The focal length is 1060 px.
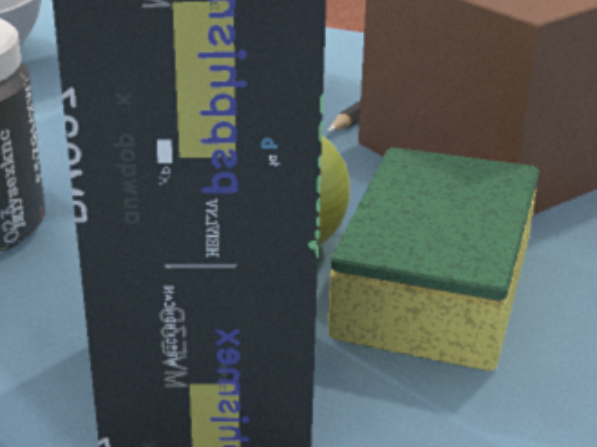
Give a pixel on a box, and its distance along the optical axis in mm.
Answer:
[525,57], 457 mm

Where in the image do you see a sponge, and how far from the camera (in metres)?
(433,257), 0.400 metres

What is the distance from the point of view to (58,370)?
0.40 metres

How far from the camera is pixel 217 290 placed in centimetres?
32.6

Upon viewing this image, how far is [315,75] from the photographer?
0.29 m

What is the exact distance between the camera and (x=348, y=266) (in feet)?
1.30

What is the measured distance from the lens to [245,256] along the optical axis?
32.0cm

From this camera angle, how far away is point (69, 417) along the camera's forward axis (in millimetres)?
374

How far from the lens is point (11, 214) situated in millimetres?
457

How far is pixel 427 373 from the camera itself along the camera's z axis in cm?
40.3
